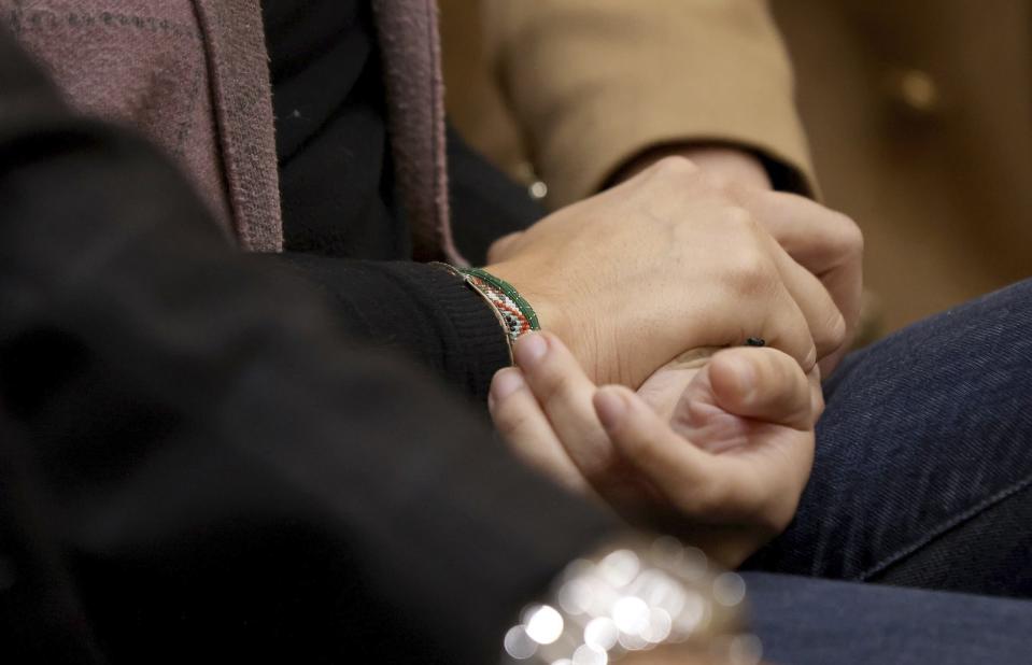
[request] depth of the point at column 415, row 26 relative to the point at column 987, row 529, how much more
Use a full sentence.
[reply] Along the depth axis, the point at column 415, row 26 lies beyond the point at column 987, row 529 by 14.8 cm.
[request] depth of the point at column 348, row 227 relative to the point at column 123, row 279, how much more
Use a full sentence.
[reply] Along the depth axis, the point at column 348, row 227 lies beyond the point at column 123, row 279 by 27.6 cm.
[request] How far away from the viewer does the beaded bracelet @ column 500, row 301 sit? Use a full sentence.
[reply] From the viewpoint of this photo, the beaded bracelet @ column 500, row 301 is 58.3 cm away.
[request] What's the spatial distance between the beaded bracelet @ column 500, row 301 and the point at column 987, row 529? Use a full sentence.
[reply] The segment joining the beaded bracelet @ column 500, row 301 and the point at column 987, row 529 has a length of 19.0 cm.
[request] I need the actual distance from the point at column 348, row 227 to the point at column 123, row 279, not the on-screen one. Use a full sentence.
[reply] The Euclidean distance from the point at column 348, row 227 to the point at column 123, row 279 measures 27.9 cm.
